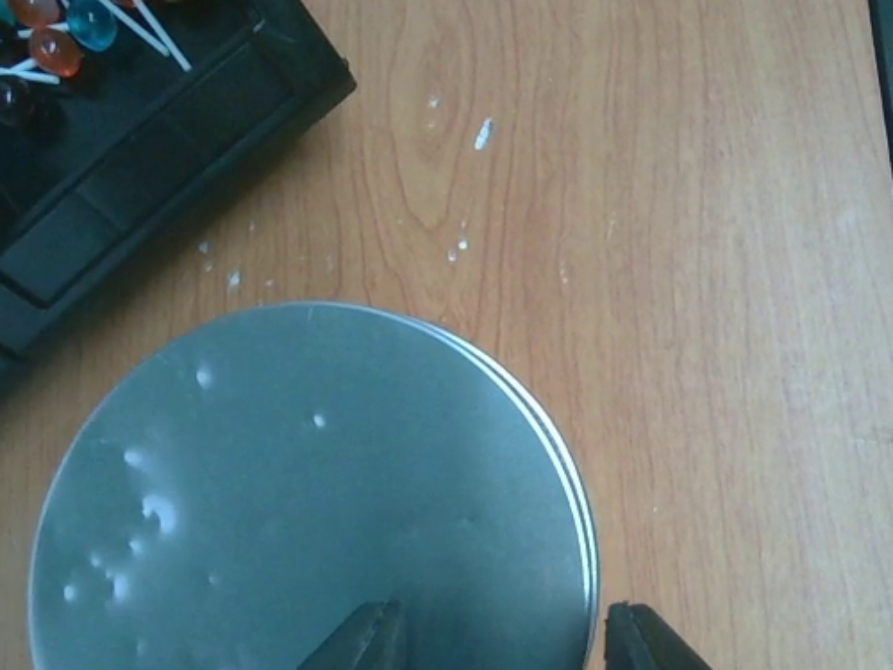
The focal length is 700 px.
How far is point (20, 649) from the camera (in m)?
0.212
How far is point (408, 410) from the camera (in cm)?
10.0
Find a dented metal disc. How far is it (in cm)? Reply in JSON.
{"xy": [306, 463], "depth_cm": 10.1}
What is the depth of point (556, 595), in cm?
9.5
